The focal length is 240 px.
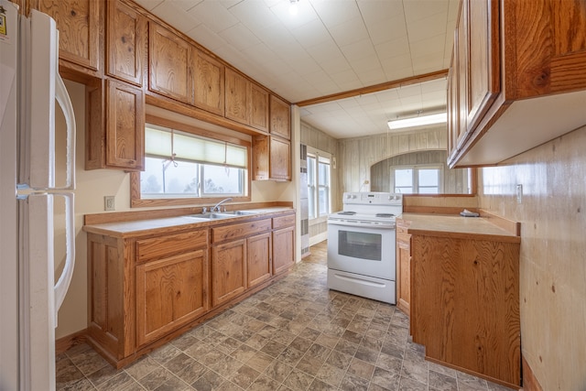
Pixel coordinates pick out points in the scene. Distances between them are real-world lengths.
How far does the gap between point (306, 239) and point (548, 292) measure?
3.42 metres

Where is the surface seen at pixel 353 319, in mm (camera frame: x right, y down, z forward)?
(567, 1150, 2260)

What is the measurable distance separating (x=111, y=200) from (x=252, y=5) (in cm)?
194

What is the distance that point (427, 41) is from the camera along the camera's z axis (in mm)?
2363

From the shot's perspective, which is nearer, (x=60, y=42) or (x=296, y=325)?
(x=60, y=42)

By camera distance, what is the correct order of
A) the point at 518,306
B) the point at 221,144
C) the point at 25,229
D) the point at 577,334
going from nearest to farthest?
the point at 25,229 → the point at 577,334 → the point at 518,306 → the point at 221,144

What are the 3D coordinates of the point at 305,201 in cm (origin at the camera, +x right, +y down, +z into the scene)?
(22, 11, 432)

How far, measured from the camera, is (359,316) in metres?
2.30

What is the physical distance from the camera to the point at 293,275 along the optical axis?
344 centimetres

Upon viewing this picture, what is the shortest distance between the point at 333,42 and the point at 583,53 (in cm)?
222

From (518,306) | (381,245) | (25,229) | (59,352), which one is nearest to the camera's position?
(25,229)

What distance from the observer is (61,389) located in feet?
4.71

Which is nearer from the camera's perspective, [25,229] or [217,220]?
[25,229]

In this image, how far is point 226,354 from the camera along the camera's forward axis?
1768 millimetres

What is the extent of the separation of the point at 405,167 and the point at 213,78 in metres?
6.40

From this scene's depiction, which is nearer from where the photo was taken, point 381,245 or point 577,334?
point 577,334

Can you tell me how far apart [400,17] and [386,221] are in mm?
1830

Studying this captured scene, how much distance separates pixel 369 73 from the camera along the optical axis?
2.99 meters

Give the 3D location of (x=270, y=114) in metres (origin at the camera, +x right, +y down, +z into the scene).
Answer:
(-0.32, -1.15, 3.45)

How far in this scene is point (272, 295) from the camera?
9.14ft

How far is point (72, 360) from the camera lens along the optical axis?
1.70 meters

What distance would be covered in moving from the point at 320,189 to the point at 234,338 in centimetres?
416

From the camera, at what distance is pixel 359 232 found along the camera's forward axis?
272cm
